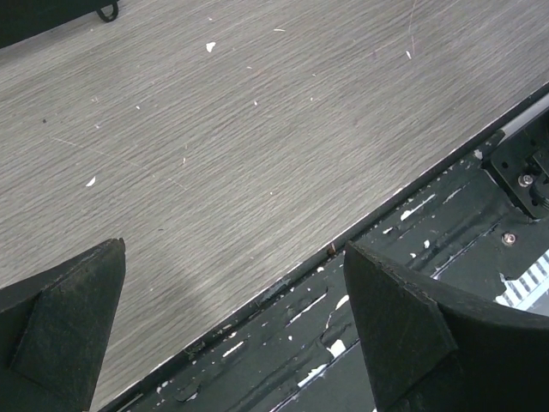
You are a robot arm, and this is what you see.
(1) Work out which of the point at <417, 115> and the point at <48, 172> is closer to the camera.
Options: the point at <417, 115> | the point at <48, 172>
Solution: the point at <48, 172>
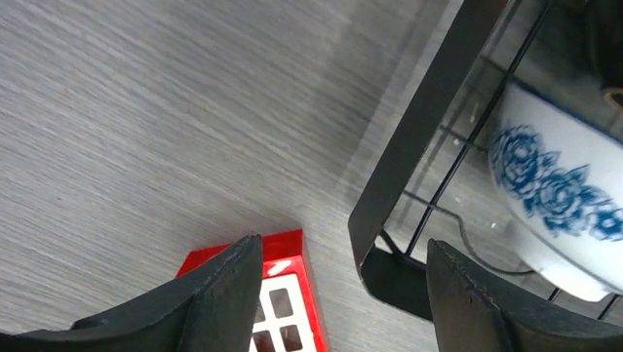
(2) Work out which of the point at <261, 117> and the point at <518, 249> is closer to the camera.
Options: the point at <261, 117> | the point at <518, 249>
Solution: the point at <518, 249>
